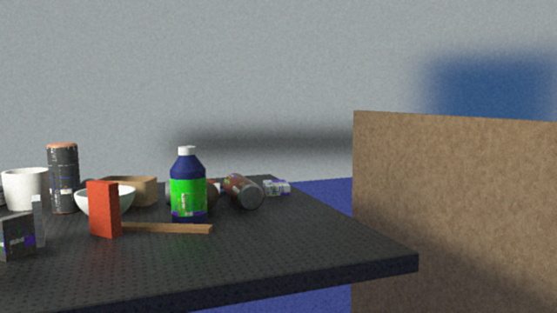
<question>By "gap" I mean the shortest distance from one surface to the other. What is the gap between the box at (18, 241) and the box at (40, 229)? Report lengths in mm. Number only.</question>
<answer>9</answer>
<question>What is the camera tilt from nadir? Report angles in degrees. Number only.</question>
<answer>82</answer>
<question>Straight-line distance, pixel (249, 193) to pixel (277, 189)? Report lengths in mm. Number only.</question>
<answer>137</answer>
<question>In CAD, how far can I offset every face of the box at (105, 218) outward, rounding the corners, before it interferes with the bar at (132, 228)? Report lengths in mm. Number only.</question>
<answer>5</answer>
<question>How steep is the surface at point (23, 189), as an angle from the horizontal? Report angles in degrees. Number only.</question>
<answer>87</answer>
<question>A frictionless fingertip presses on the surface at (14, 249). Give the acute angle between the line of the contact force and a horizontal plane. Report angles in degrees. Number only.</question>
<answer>0</answer>
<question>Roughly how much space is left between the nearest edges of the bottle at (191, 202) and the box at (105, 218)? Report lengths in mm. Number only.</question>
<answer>94</answer>
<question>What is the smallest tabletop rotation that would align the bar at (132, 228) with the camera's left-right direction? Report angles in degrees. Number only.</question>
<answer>8</answer>
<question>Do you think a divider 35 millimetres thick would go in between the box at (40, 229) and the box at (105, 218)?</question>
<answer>Yes</answer>
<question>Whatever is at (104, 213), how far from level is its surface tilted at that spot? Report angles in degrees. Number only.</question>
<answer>90</answer>
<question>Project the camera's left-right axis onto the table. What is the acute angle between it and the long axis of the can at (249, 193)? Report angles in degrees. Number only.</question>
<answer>70</answer>
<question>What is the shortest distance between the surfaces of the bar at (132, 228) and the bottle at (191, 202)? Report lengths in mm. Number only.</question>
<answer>17</answer>
